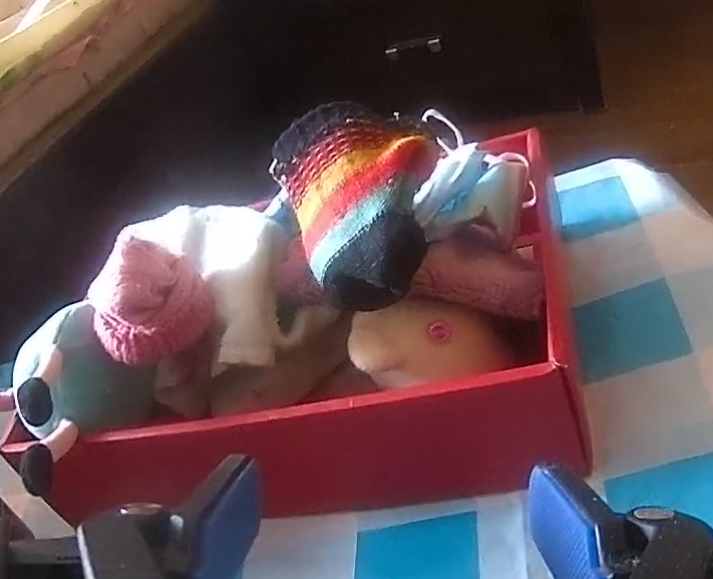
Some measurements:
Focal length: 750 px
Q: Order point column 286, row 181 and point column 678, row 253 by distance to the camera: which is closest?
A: point column 286, row 181
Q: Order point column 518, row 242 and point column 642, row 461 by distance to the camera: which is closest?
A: point column 642, row 461
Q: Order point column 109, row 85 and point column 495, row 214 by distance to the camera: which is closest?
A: point column 495, row 214
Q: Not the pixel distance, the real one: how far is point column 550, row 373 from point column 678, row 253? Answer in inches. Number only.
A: 6.3
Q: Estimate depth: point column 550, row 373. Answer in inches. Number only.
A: 10.1
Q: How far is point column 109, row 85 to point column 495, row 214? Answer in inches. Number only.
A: 29.1
